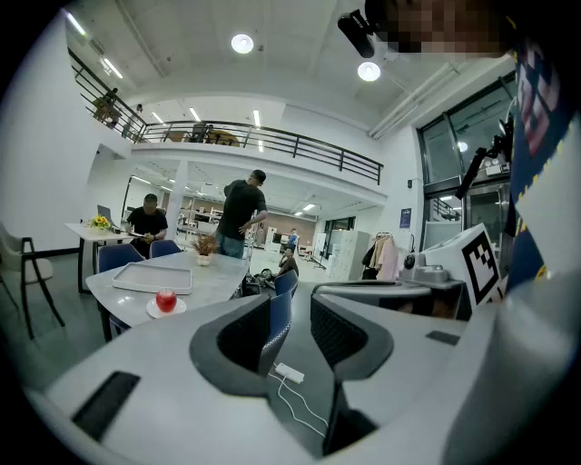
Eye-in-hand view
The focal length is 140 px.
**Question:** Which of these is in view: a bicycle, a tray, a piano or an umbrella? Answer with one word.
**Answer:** Tray

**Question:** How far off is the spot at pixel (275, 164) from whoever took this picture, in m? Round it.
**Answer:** I'd say 3.0 m.

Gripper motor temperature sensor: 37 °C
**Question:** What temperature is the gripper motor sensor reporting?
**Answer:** 37 °C

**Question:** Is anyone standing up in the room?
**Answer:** Yes, at least one person is standing.

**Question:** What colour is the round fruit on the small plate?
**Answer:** The fruit is red.

